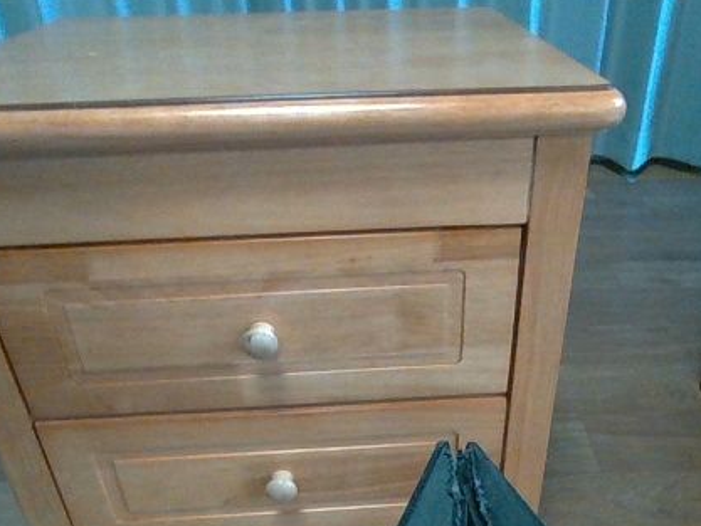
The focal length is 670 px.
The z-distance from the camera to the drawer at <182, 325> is 0.483 m.
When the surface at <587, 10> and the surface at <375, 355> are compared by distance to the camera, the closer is the surface at <375, 355>.
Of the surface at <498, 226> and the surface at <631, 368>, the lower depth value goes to the surface at <498, 226>.
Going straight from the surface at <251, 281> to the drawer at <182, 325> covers 0.062 m.
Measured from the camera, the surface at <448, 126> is 0.408 m away.
